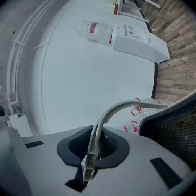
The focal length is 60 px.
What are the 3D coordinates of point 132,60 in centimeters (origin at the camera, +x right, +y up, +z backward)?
(50.6, 53.1, -68.6)

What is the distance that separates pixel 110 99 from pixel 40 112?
1.49 meters

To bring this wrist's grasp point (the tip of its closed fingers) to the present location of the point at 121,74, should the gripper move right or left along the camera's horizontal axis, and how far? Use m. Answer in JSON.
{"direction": "right", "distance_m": 0.343}

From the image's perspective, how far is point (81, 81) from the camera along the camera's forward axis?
77.7cm

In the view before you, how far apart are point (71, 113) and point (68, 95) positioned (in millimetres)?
285

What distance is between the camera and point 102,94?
2.601 feet

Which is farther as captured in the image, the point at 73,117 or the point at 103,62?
the point at 73,117

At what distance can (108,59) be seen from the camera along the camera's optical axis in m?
0.70

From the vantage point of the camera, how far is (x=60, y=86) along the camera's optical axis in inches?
31.77

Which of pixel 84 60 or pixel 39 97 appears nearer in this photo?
pixel 84 60

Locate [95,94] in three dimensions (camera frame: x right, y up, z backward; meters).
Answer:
(-0.034, 0.045, -0.797)

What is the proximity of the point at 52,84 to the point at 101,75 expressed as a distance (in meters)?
0.82

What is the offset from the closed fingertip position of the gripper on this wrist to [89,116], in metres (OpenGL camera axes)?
(-0.115, -0.234, -0.751)

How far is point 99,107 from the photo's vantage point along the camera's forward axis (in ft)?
2.70

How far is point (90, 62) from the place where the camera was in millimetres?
724

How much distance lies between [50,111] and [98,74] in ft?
3.69

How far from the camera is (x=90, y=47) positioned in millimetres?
681

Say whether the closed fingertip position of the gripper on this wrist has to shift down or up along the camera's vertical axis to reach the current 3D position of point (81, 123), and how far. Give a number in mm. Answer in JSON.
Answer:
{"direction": "down", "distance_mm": 364}

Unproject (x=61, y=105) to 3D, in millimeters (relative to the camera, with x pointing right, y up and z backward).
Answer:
(-620, -135, -863)

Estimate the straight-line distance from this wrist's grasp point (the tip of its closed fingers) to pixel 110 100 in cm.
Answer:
71.7

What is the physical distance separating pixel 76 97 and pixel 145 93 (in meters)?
1.05

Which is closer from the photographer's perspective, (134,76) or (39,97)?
(134,76)

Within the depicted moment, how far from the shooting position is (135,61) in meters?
0.68

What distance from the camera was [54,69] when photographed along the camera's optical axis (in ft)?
2.51

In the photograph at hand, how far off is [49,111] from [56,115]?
185 millimetres
